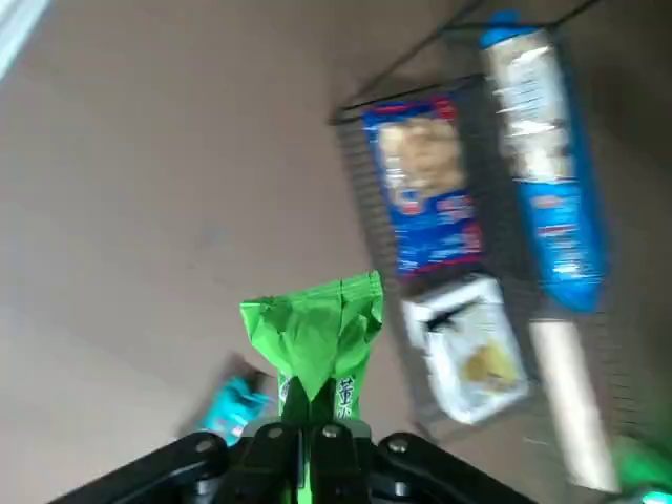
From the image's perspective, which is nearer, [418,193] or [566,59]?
[418,193]

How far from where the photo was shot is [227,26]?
0.44 meters

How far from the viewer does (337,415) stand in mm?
129

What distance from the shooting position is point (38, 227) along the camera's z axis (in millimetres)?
429

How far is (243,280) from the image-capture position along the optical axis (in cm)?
46.6

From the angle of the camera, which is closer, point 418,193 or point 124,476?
point 124,476

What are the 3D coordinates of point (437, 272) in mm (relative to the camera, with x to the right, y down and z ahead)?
(116, 22, 474)

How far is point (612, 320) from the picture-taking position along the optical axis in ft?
1.78

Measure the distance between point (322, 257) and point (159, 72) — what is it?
270 millimetres

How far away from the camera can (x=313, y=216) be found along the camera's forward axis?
473 mm

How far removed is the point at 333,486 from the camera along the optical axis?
0.08 meters

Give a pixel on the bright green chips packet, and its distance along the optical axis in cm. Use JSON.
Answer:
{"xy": [316, 334], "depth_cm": 14.6}

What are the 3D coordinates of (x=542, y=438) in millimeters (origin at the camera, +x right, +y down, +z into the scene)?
(274, 247, 540)

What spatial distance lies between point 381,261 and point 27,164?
398 millimetres

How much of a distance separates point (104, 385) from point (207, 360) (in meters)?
0.11

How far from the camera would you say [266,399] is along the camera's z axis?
47.3 centimetres

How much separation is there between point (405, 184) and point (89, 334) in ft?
1.26
